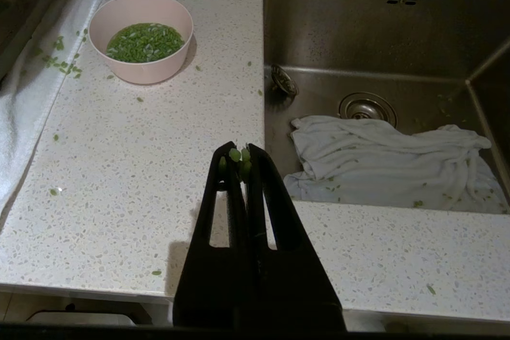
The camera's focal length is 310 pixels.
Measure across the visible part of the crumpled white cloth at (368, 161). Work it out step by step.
True size ≈ 39.9 cm
Edge pixels: (298, 157), (491, 170)
Size in the image = √((491 − 298)² + (170 − 157)²) = 193 px
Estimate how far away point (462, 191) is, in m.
0.590
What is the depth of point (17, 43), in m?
0.361
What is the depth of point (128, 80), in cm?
37.9
